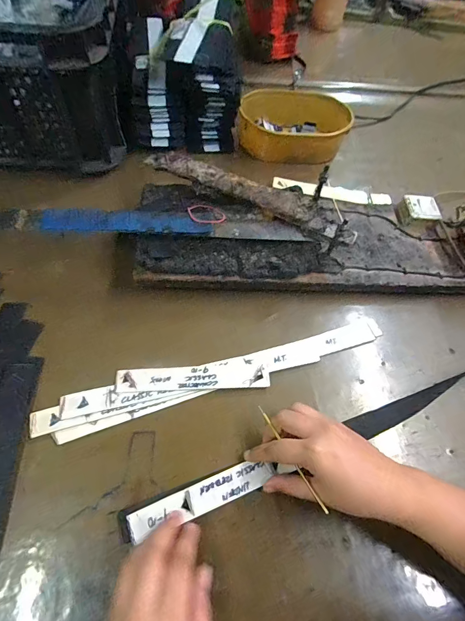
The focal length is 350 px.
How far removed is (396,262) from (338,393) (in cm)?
20.1

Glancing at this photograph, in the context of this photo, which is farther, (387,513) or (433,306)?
(433,306)

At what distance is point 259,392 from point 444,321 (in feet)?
0.89

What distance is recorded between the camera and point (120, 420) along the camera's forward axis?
1.157 feet

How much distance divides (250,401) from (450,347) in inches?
10.87

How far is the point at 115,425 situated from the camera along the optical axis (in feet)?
1.15

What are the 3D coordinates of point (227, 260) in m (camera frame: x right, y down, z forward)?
(-0.007, -0.062, 0.428)

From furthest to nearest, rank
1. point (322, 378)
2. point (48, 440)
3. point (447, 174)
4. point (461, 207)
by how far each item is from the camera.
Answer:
point (447, 174) > point (461, 207) > point (322, 378) > point (48, 440)

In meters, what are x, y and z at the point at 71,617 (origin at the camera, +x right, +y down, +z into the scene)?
(-0.128, 0.243, 0.274)

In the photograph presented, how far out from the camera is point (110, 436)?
1.133 feet

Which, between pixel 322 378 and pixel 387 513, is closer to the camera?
pixel 387 513

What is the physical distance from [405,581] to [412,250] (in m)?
0.38

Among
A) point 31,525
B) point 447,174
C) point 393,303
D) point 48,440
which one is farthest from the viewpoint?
point 447,174

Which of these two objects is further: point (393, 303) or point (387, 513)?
point (393, 303)

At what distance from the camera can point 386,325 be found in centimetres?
43.8

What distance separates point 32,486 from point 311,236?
1.289 feet

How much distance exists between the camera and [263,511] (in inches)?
12.72

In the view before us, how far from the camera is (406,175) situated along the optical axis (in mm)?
644

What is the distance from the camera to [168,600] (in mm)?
234

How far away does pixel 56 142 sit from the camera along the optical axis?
1.660 feet

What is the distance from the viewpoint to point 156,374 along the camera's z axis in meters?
0.38

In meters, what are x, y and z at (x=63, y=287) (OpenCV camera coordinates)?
(-0.209, -0.029, 0.428)

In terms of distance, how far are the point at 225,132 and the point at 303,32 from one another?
67.8cm
